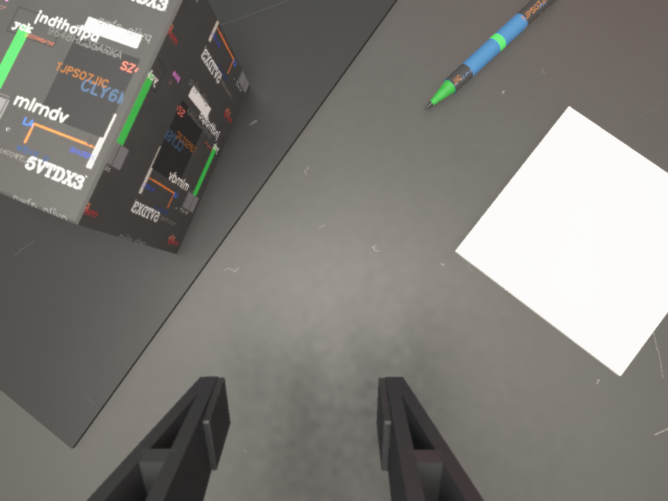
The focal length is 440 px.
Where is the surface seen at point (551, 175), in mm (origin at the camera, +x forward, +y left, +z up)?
(203, -100, 34)

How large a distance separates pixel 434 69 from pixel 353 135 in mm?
52

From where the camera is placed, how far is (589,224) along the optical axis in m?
0.199

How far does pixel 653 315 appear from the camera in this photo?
19.2 centimetres

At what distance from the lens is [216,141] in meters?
0.203

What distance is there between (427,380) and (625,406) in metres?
0.085

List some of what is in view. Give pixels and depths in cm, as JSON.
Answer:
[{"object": "tile", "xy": [581, 239], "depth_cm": 19.8}, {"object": "pen", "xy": [490, 49], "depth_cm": 20.6}, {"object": "box", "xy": [115, 111], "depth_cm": 13.8}]

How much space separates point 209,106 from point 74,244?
97 mm

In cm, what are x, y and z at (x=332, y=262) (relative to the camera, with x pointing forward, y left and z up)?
(20.6, 0.1, -0.6)

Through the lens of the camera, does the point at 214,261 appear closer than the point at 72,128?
No

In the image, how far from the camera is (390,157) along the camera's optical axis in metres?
0.211

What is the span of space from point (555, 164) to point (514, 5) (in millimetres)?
83

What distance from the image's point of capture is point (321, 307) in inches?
8.00

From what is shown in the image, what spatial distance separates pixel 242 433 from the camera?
7.79 inches

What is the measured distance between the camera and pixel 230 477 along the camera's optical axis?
0.642ft

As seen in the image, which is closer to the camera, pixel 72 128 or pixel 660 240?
pixel 72 128

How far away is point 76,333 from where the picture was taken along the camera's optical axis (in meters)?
0.206
